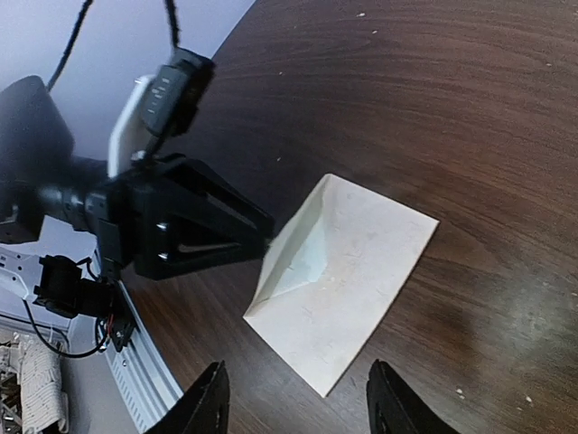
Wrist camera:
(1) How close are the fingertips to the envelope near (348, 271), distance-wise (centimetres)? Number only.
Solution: 15.3
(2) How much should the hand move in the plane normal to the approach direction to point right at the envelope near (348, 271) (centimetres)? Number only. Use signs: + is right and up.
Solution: [4.1, -5.0]
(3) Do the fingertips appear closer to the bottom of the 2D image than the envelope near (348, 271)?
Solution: yes
